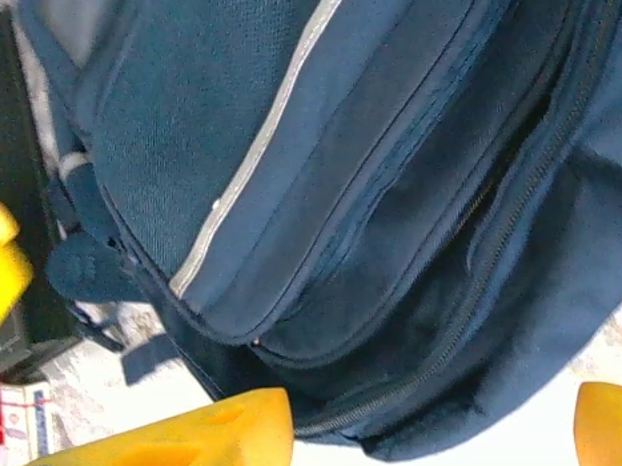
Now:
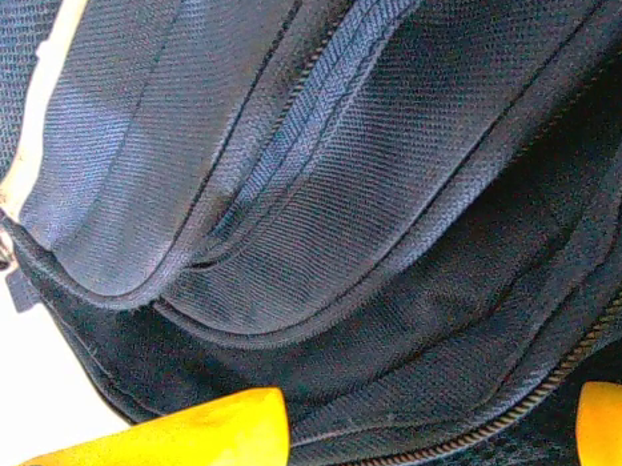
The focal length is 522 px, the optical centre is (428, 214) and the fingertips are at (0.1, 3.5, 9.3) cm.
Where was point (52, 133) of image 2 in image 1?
[213, 246]
